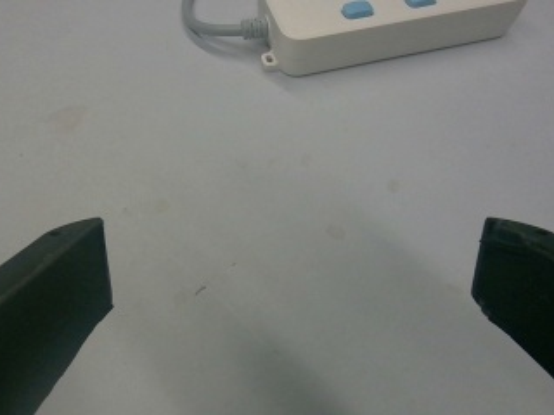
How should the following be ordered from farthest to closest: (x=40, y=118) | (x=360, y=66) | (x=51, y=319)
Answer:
(x=360, y=66), (x=40, y=118), (x=51, y=319)

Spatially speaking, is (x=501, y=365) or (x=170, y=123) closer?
(x=501, y=365)

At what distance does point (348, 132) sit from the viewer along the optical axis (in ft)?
0.725

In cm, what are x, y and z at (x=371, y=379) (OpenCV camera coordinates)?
(3.8, 7.1, 15.6)

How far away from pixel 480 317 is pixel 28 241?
0.702 feet

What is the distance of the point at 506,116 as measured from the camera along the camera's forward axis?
23.2cm

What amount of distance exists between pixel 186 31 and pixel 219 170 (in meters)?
0.123

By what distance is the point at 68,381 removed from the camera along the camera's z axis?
0.490ft

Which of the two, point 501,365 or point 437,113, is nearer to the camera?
point 501,365

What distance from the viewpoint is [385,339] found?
0.164 metres

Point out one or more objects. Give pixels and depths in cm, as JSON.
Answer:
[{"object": "power strip", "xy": [393, 25], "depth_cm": 22.8}]

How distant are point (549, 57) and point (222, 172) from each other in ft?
0.769

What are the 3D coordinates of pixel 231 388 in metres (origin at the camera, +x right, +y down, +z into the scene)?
(-0.019, 0.073, 0.151)

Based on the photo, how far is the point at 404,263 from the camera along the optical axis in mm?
182

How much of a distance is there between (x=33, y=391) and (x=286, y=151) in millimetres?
169

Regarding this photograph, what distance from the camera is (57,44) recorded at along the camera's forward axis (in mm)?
252

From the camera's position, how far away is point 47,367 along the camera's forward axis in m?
0.068

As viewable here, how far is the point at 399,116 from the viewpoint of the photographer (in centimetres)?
22.9
